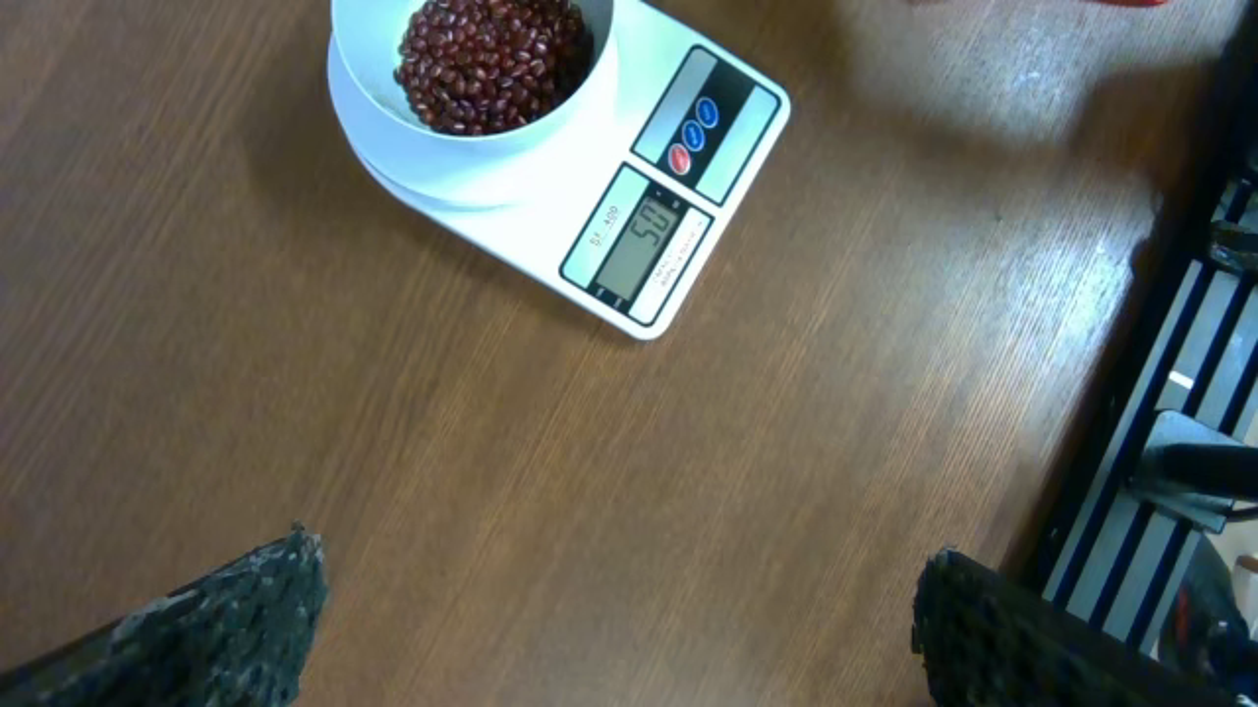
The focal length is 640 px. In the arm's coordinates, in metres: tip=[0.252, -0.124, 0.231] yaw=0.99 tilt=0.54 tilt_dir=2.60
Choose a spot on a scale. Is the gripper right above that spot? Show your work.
Scale: at (600, 207)
Where the gripper would land: (640, 459)
Offset right in the image ≈ -0.020 m
Offset up in the image ≈ 0.128 m
Image right, in the arm's axes = (cos(yaw), sin(yaw)) = (cos(0.99), sin(0.99)) = (0.549, 0.836)
Image up, in the arm's axes = (-sin(yaw), cos(yaw)) = (-0.836, 0.549)
Move = offset right × image right + offset up × image up = -0.020 × (0.549, 0.836) + 0.128 × (-0.836, 0.549) = (-0.118, 0.054) m
New position = tip + move = (0.252, -0.124) + (-0.118, 0.054) = (0.134, -0.070) m
Length of the move = √((-0.118)² + 0.054²) = 0.130 m
Lined up (within 0.02 m)? 0.130 ≥ 0.02, so no
